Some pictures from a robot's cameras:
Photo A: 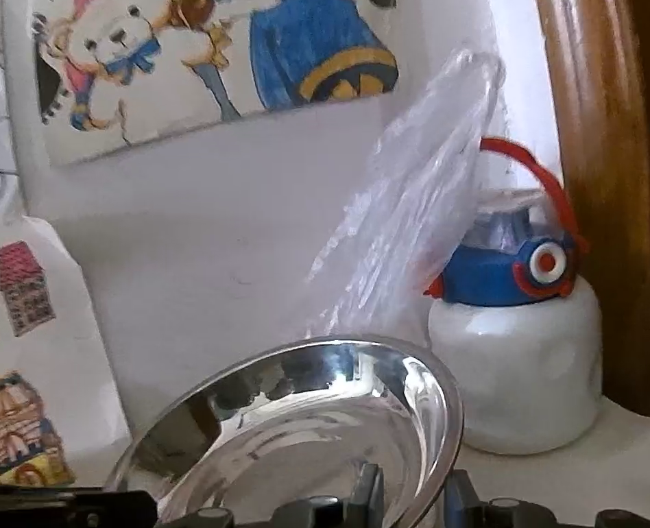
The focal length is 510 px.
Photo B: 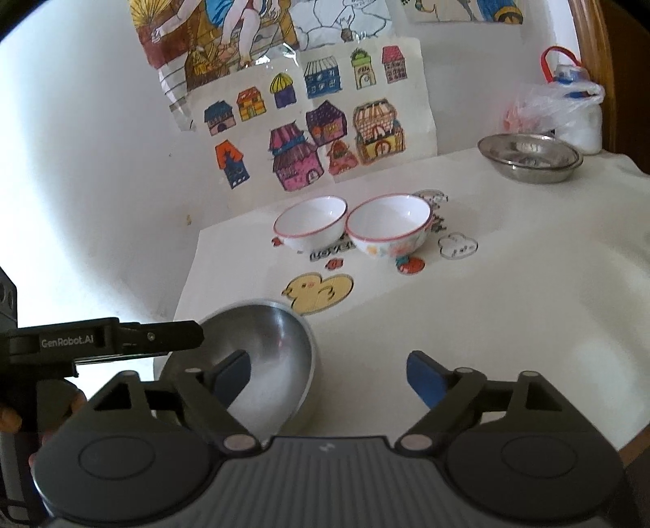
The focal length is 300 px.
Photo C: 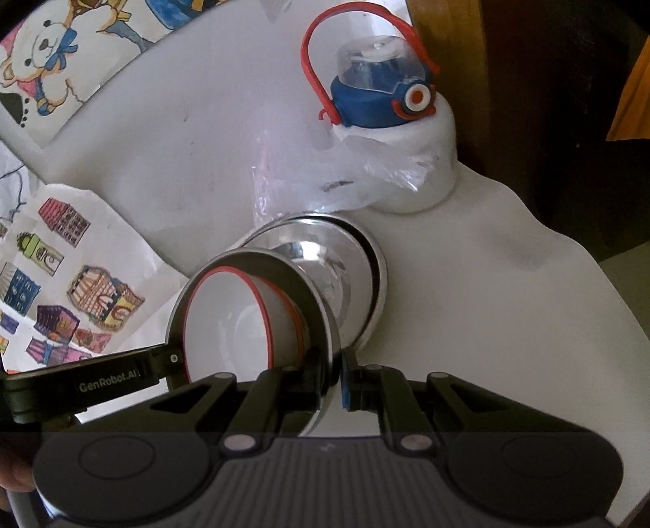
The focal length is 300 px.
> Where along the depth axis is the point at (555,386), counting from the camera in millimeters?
~168mm
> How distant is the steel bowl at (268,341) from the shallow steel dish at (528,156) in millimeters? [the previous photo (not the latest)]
~458mm
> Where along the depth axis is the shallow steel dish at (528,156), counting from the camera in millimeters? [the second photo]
~364mm
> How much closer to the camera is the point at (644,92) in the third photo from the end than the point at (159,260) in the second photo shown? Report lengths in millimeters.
276mm
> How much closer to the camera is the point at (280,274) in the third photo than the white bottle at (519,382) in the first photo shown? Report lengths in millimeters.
116mm
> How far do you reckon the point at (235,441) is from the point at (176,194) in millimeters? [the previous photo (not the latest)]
~511mm
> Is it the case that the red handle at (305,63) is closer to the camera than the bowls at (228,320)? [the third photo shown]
No
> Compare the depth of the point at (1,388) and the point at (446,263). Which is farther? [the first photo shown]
The point at (1,388)
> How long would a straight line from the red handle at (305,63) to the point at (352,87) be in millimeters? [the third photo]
~44mm
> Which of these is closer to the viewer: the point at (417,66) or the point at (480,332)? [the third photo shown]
The point at (417,66)
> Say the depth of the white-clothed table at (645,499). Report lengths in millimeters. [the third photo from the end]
~209mm
